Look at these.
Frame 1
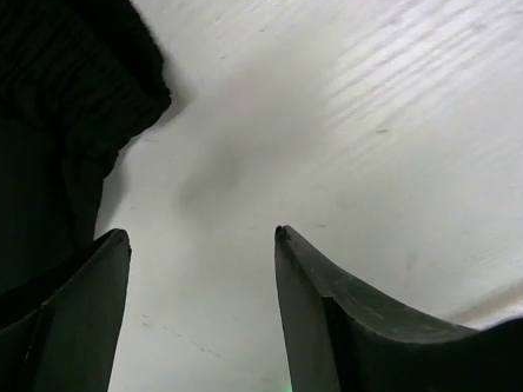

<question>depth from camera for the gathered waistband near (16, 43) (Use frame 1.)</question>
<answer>Around 6.2 inches</answer>
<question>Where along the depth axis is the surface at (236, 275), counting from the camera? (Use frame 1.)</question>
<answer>Around 8.4 inches</answer>
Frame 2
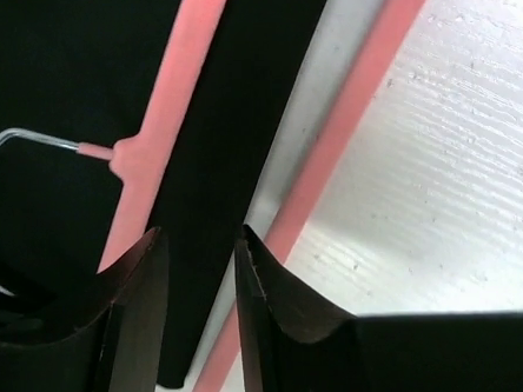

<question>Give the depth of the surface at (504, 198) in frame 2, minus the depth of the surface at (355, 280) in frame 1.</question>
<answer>2.3 inches</answer>
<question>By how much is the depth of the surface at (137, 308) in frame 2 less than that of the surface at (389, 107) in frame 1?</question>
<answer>3.1 inches</answer>
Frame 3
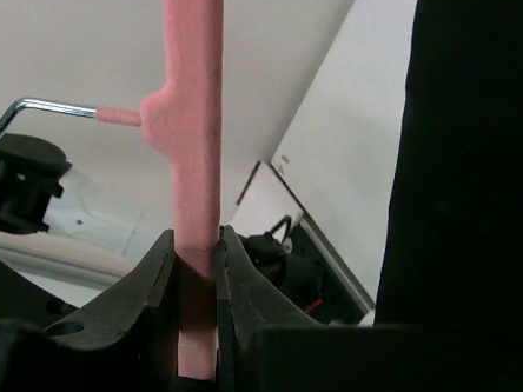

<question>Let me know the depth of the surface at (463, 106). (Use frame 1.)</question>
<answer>Around 6.6 inches</answer>
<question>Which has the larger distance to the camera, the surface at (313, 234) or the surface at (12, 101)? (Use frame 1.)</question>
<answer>The surface at (313, 234)</answer>
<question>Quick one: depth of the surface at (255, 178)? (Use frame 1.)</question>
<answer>Around 7.3 inches</answer>
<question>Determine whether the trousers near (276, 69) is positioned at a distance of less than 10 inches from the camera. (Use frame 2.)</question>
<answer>Yep</answer>
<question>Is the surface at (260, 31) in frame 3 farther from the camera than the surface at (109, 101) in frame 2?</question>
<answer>Yep</answer>
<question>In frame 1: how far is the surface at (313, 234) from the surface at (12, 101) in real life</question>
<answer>Around 5.2 inches</answer>
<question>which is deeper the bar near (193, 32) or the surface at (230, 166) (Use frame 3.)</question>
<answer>The surface at (230, 166)</answer>
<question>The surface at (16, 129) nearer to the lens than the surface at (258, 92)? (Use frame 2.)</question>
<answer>Nope</answer>
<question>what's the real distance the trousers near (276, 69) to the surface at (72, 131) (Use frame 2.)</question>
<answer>Around 3.6 inches</answer>
